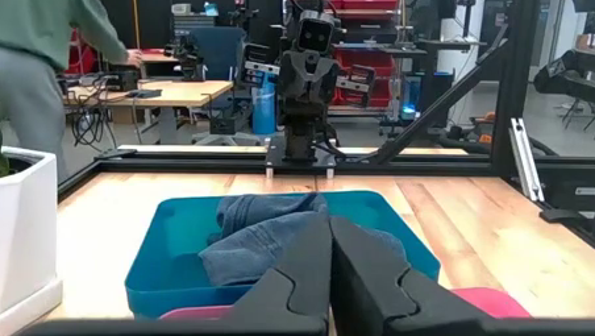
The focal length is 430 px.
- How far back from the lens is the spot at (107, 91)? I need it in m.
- 2.1 m
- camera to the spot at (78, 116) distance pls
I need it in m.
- 2.0 m
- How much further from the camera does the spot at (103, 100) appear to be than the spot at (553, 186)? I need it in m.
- 1.2 m
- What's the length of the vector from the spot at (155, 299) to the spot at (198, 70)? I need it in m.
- 2.4 m
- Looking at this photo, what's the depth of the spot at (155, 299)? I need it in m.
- 0.3 m
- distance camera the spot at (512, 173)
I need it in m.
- 0.7 m
